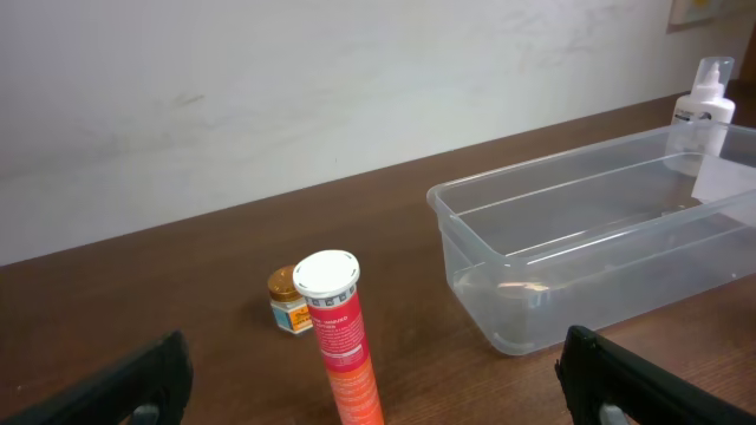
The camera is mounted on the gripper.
Question: Tell me how much farther the gripper must advance to line up with the white cap near (326, 272). In cm, please.
Answer: 8.3

Question: Sideways, where's the white cap near (326, 272) compared to the fingertips? In cm, please.
Answer: left by 2.4

Question: Does the end effector need a leftward or rightward shift to align with the small gold-lidded jar near (287, 300)?
Answer: left

Question: Ignoring left-right and up-down, how far ahead of the fingers along the gripper's axis is the small gold-lidded jar near (287, 300)? In cm, please.
Answer: 19.3

Question: the container near (599, 259) less than 40 centimetres from the end effector fingertips
(Y/N)
Answer: Y

